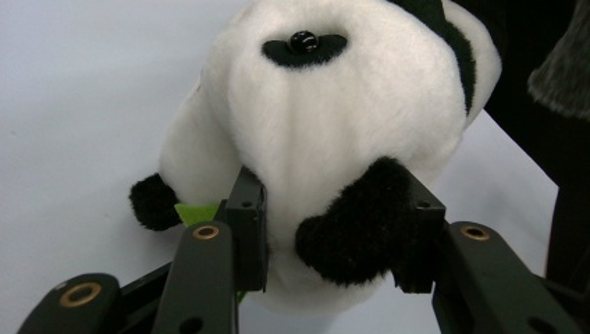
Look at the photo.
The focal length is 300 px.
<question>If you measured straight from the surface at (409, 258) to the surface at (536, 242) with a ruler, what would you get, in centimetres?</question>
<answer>37.9 cm.</answer>
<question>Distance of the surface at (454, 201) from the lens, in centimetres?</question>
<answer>30.8 cm.</answer>
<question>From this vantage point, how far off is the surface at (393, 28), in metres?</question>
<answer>0.100 m.</answer>
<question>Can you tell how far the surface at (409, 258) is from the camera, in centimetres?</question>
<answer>7.8 cm.</answer>
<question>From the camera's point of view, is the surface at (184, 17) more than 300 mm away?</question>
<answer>No.</answer>
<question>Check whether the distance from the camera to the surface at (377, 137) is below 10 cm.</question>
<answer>Yes.</answer>
